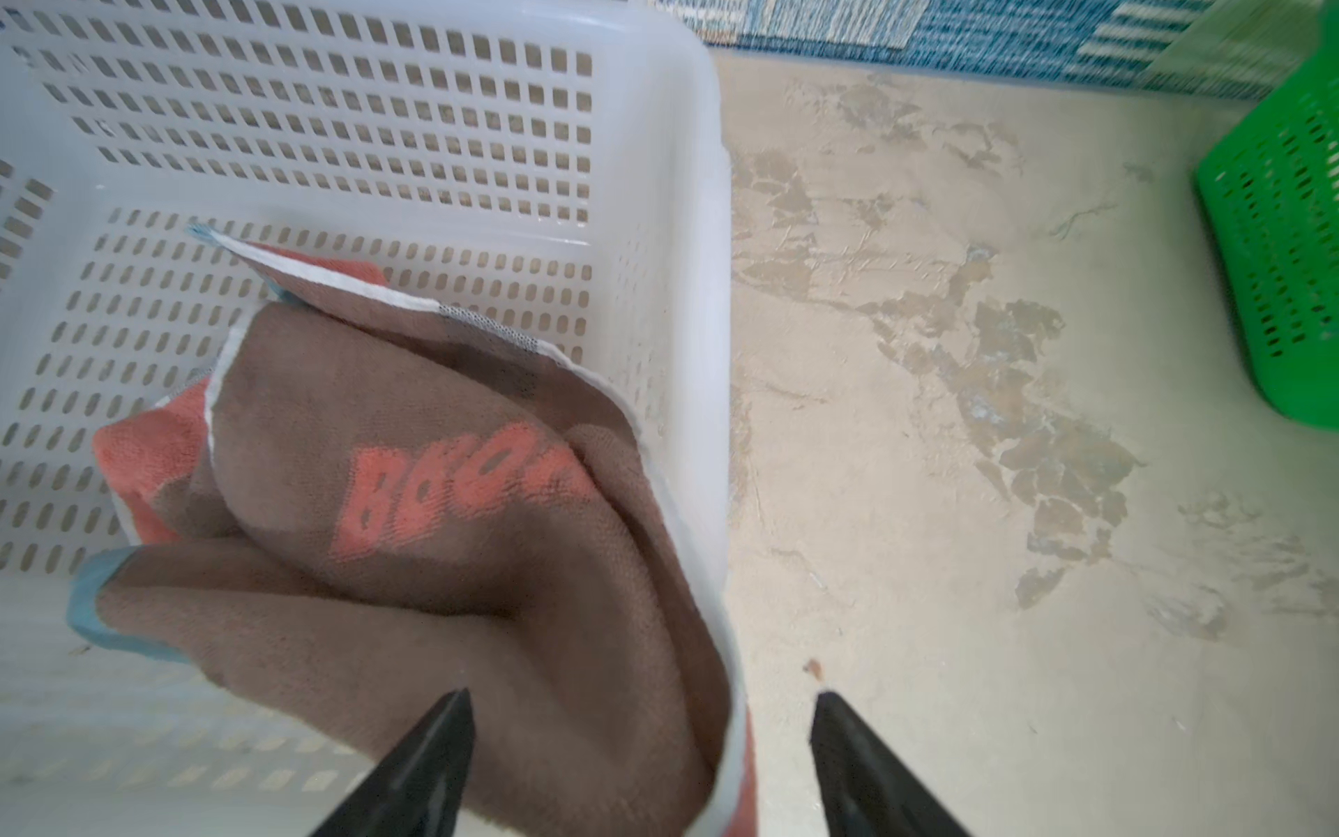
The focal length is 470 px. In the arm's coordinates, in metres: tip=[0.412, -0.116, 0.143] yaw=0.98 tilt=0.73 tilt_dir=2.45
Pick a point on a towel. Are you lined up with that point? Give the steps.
Towel: pixel (402, 524)
Spot straight below the gripper: (613, 599)
Gap right in the image: about -0.073 m
Gap up in the image: about 0.029 m
Image right, in the arm's axes = (cos(yaw), sin(yaw)) = (cos(0.98), sin(0.98)) = (0.557, 0.830)
Image up, in the arm's axes = (-sin(yaw), cos(yaw)) = (-0.830, 0.557)
Move = gap right * image right + gap up * image up = -0.073 * (0.557, 0.830) + 0.029 * (-0.830, 0.557) = (-0.065, -0.044) m
New position = tip + move = (0.412, -0.116) + (-0.065, -0.044) = (0.347, -0.160) m
Distance to move = sqrt((-0.065)^2 + (-0.044)^2) = 0.078 m
Lined up (within 0.02 m)? 0.078 >= 0.02, so no
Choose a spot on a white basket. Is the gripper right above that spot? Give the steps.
White basket: pixel (485, 146)
Spot straight below the gripper: (613, 599)
Gap right in the image: about -0.065 m
Gap up in the image: about 0.195 m
Image right, in the arm's axes = (cos(yaw), sin(yaw)) = (cos(0.98), sin(0.98)) = (0.557, 0.830)
Image up, in the arm's axes = (-sin(yaw), cos(yaw)) = (-0.830, 0.557)
Move = gap right * image right + gap up * image up = -0.065 * (0.557, 0.830) + 0.195 * (-0.830, 0.557) = (-0.198, 0.055) m
New position = tip + move = (0.412, -0.116) + (-0.198, 0.055) = (0.214, -0.061) m
Distance to move = sqrt((-0.198)^2 + 0.055^2) = 0.205 m
Lined up (within 0.02 m)? 0.205 >= 0.02, so no
